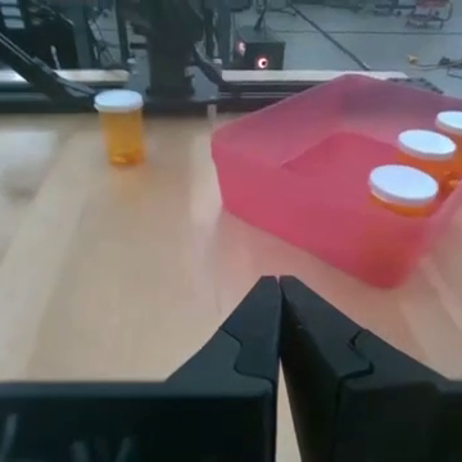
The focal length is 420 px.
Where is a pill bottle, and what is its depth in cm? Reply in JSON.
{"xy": [118, 103], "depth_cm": 40.8}
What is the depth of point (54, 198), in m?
0.39
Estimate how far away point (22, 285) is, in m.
0.29
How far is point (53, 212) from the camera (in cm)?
36.7
